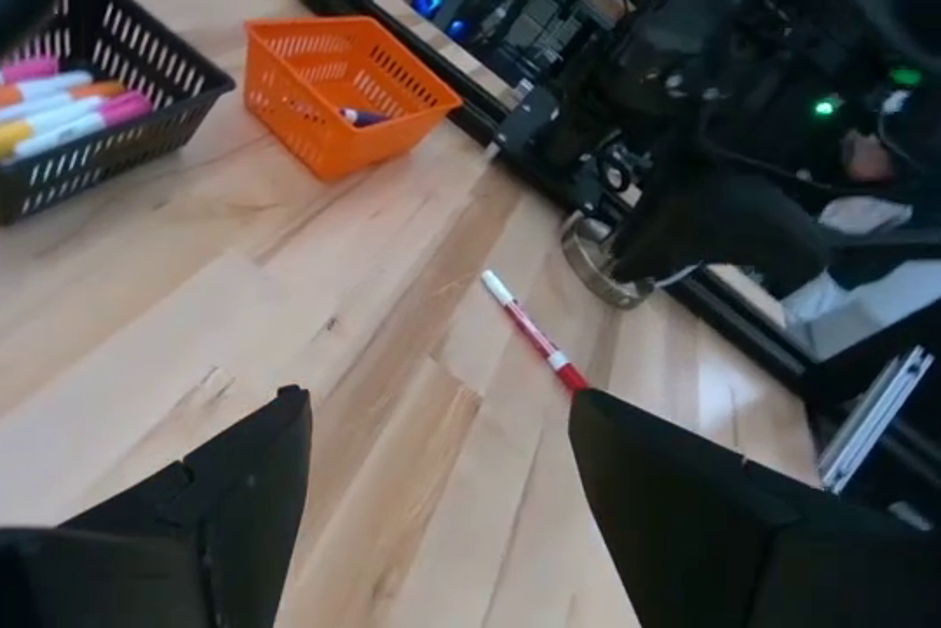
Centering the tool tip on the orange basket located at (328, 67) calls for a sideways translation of 6.8 centimeters to the left.
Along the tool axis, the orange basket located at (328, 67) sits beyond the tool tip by 41.7 centimeters.
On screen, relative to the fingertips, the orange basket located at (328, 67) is higher.
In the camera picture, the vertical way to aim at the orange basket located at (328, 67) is up.
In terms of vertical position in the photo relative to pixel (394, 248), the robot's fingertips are further down.
